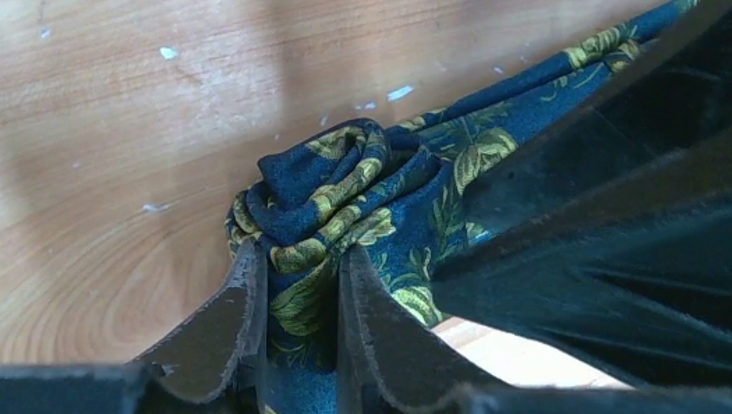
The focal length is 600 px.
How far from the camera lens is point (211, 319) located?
93 millimetres

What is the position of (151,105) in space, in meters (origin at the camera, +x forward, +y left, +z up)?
(0.147, 0.054, 0.026)

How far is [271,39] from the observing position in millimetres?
158

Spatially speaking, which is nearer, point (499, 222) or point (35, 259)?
point (35, 259)

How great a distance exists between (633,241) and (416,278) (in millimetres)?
57

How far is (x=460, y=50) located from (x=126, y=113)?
0.339ft

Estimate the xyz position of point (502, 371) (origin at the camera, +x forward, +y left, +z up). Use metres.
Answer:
(0.239, -0.052, -0.063)

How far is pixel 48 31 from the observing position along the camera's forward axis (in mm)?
131

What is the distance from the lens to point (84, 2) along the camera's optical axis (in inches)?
5.24

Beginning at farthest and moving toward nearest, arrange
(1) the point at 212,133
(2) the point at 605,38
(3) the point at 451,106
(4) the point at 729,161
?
(2) the point at 605,38, (3) the point at 451,106, (1) the point at 212,133, (4) the point at 729,161

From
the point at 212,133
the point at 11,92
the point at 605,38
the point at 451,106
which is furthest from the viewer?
the point at 605,38

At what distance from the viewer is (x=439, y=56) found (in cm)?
18.7

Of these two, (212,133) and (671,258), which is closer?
(671,258)

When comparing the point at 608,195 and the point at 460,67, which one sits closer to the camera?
the point at 608,195

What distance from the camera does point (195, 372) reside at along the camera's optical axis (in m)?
0.07

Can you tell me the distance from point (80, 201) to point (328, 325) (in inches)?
2.71

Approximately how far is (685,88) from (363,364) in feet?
0.32

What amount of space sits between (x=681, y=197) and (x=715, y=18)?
4.4 centimetres

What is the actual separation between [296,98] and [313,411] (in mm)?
82

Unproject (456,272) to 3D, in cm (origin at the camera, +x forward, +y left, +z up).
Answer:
(14.3, -2.1, -1.5)

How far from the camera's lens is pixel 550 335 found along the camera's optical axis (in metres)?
0.14

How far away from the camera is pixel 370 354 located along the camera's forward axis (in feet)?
0.27

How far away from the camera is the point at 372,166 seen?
0.479 ft
